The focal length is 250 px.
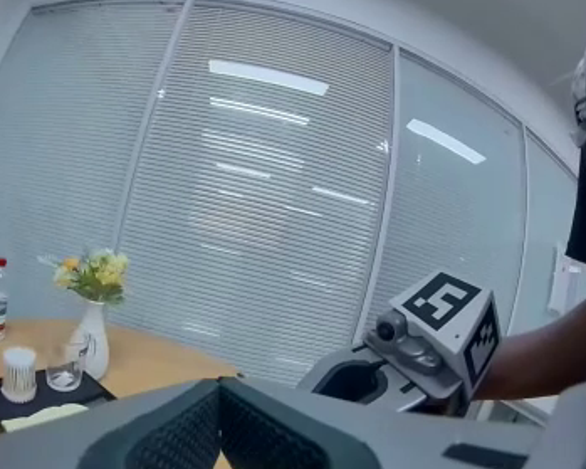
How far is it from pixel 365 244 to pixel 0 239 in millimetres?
1728

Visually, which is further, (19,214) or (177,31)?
(177,31)

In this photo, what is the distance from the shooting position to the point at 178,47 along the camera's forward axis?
0.973 m

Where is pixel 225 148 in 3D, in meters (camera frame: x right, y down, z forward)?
(-0.263, -0.359, 0.998)

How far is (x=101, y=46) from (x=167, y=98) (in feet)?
1.751

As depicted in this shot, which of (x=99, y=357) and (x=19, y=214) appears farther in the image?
(x=19, y=214)

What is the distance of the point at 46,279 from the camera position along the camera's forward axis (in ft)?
2.468

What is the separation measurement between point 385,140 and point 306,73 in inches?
18.68

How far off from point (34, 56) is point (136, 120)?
0.868 m

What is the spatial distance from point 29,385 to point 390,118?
5.045 feet

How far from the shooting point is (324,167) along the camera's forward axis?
1.101 meters

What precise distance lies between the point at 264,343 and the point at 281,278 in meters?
0.282

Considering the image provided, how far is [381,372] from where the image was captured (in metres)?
0.205

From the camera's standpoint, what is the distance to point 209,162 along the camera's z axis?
0.977 m

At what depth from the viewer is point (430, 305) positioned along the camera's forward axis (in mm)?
218

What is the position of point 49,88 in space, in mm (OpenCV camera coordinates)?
(-1144, -787, 786)

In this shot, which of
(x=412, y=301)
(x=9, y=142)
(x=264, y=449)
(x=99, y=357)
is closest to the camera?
(x=264, y=449)

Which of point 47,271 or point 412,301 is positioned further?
point 47,271

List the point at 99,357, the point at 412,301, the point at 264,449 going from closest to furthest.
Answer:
the point at 264,449
the point at 412,301
the point at 99,357

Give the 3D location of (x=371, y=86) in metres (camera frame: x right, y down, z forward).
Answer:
(0.418, -0.716, 1.202)

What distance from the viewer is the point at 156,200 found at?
913 millimetres

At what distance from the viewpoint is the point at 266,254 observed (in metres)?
1.015

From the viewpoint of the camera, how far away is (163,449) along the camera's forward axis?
0.172ft
